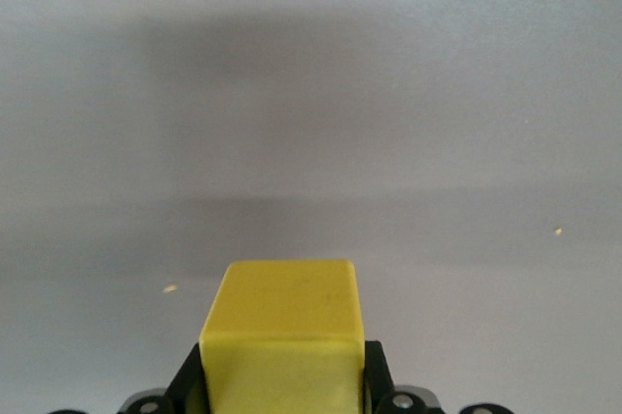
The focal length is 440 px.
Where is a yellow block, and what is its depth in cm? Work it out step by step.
Pixel: (282, 337)
Edges: (201, 358), (363, 358)
Size in pixels = 363 - 201 = 162 px
Actual size ~ 4.7 cm
Depth = focal length * actual size / size in pixels = 440 * 4.7 / 162 = 12.8 cm
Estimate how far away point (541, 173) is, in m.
0.242
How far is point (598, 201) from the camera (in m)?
0.246
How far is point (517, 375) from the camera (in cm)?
30.2
